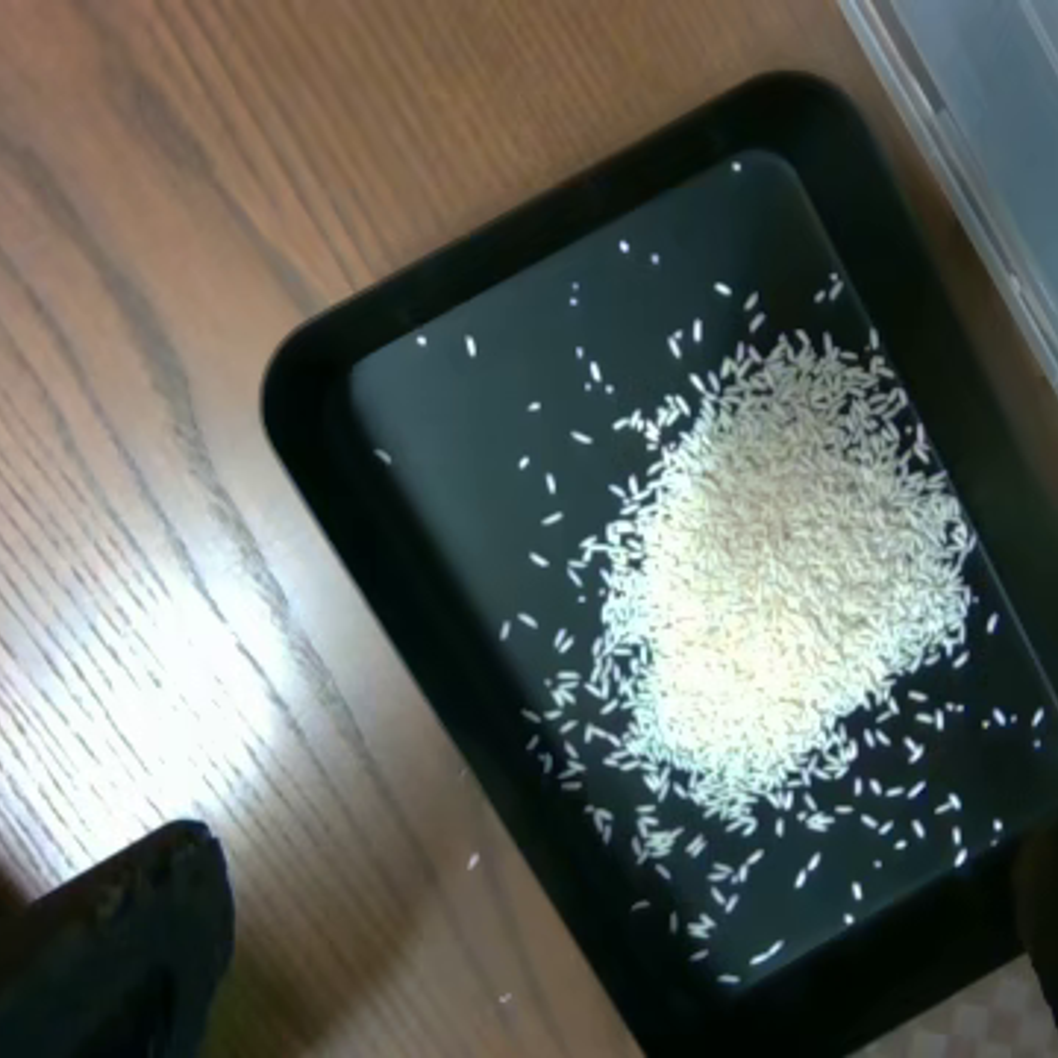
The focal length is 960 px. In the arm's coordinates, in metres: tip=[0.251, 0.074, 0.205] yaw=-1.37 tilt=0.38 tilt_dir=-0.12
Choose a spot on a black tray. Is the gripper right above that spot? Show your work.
Black tray: pixel (750, 192)
Where the gripper would land: (533, 568)
Offset right in the image ≈ 0.068 m
Offset up in the image ≈ 0.119 m
Image right, in the arm's axes = (cos(yaw), sin(yaw)) = (cos(-1.37), sin(-1.37)) = (0.199, -0.980)
Image up, in the arm's axes = (-sin(yaw), cos(yaw)) = (0.980, 0.199)
Move = offset right × image right + offset up × image up = 0.068 × (0.199, -0.980) + 0.119 × (0.980, 0.199) = (0.130, -0.043) m
Target = tip + move = (0.251, 0.074) + (0.130, -0.043) = (0.381, 0.031) m
Distance to move = √(0.130² + (-0.043)²) = 0.137 m
Lined up (within 0.02 m)? 0.137 ≥ 0.02, so no
